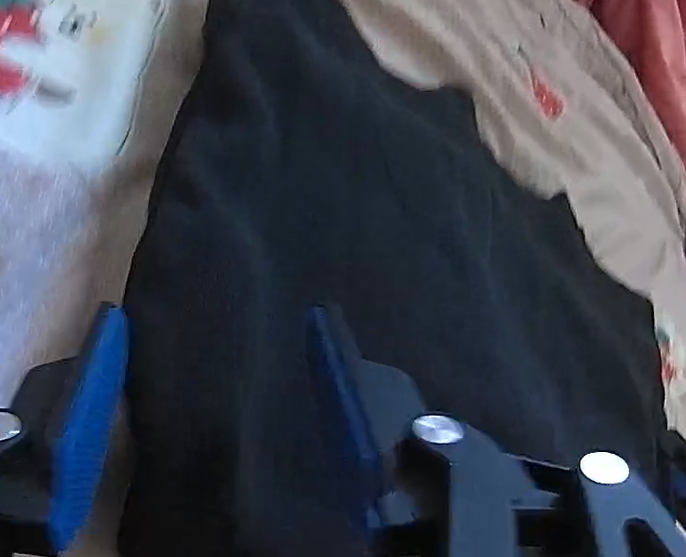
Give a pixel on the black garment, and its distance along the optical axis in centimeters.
362,259, 19 cm
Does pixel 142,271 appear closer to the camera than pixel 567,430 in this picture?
Yes.
